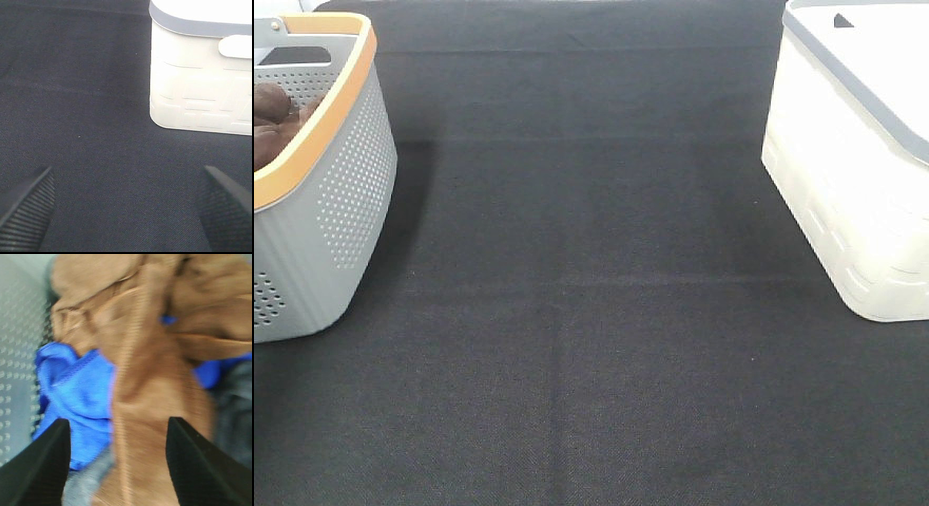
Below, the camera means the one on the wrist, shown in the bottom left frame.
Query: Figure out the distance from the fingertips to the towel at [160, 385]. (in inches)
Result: 3.4 inches
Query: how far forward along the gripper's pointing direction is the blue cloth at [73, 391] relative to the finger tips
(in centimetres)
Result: 12.0 centimetres
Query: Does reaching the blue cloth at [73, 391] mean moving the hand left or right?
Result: left
